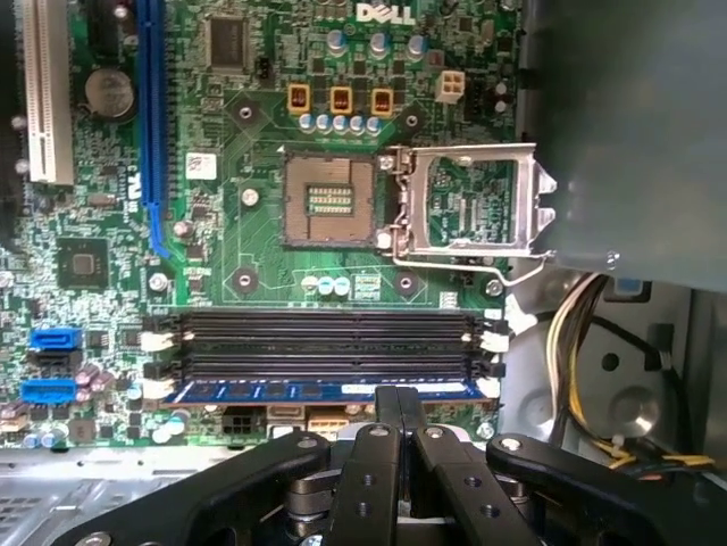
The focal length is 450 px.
Measure how far the motherboard @ (262, 239) and the ram @ (331, 390) are from each other.
roughly 7.5 cm
Kindly provide the distance between pixel (684, 385) and pixel (218, 87).
Roughly 28.1 cm.
Camera distance of the motherboard @ (262, 239)?
Close to 20.7 cm.
Estimate how far from the lens the ram @ (331, 390) is.
19.9 cm or so.
What distance is pixel (490, 157) from the camera at?
Pixel (490, 157) sits about 19.3 cm away.
